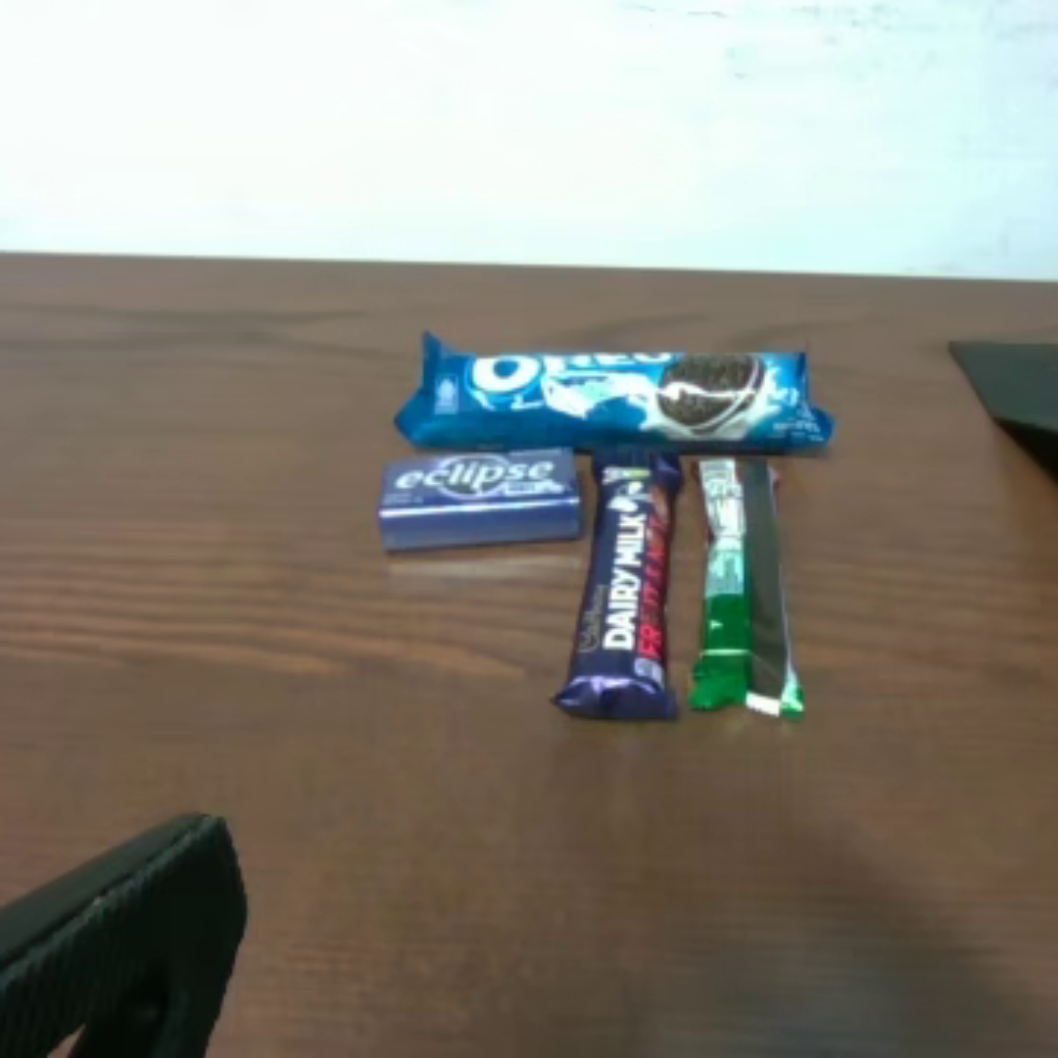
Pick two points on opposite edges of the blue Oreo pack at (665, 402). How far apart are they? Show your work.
Physical span ~ 17.7 cm
Opposite edges: (417, 391), (822, 410)
Apparent span = sqrt((822 - 417)**2 + (410 - 391)**2) = 405 px
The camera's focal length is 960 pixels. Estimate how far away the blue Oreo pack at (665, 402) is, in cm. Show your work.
Distance = focal length * physical span / apparent span = 960 * 17.7 / 405 = 42.0 cm
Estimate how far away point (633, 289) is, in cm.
59.1
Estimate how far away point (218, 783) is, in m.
0.29
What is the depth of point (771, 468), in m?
0.44
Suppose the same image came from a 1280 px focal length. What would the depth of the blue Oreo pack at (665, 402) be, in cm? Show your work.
Distance = focal length * physical span / apparent span = 1280 * 17.7 / 405 = 55.9 cm
